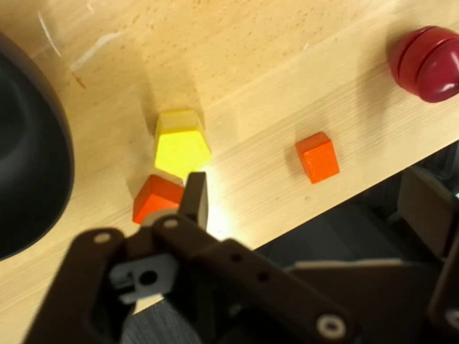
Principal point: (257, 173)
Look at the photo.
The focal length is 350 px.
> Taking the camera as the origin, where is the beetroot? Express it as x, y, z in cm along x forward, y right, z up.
(25.4, 12.8, 7.9)
